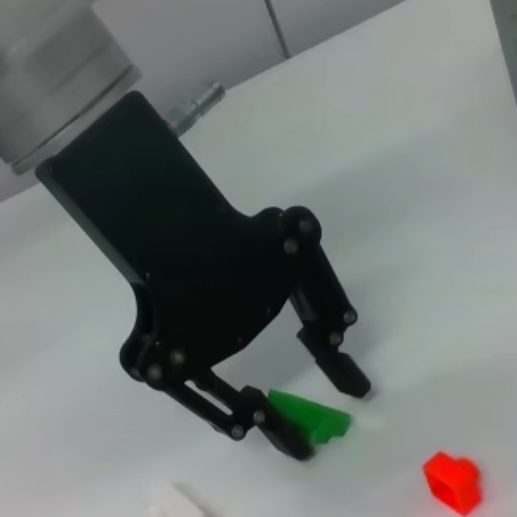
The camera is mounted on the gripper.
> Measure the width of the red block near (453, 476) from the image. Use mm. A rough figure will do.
21 millimetres
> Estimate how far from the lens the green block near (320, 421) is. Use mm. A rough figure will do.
374 millimetres
